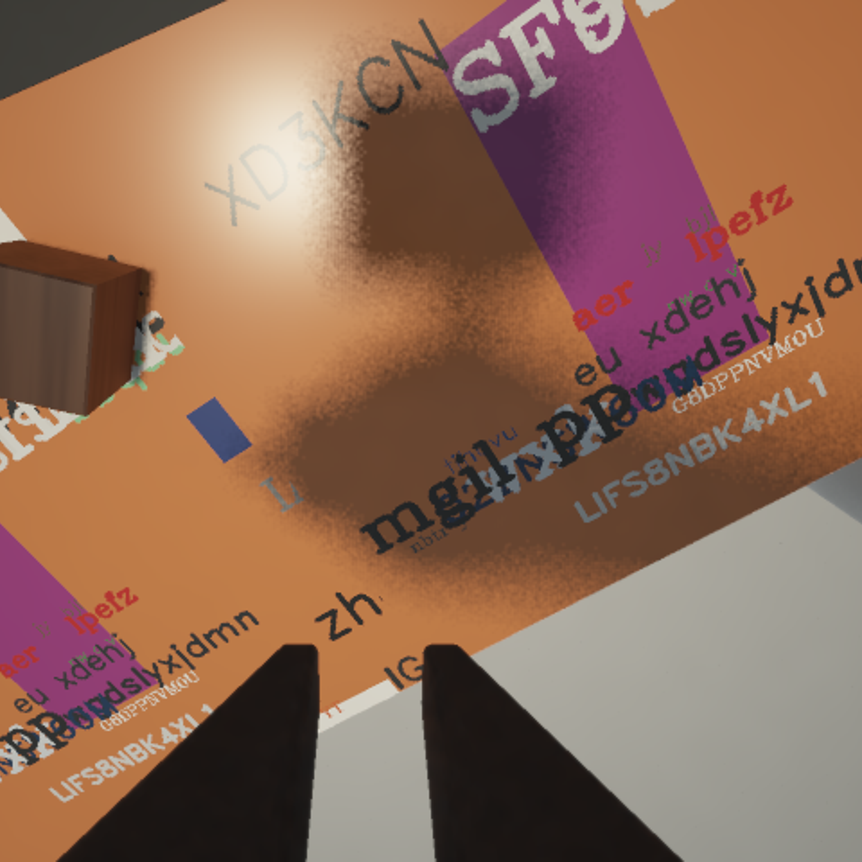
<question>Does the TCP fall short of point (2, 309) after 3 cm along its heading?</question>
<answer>Yep</answer>
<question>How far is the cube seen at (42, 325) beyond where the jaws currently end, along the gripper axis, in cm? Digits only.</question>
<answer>5.7</answer>
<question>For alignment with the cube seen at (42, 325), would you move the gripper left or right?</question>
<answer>left</answer>
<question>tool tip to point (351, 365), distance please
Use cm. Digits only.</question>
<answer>9.0</answer>
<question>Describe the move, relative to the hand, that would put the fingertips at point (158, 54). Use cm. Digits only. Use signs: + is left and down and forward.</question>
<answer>4.6, -9.2, 8.4</answer>
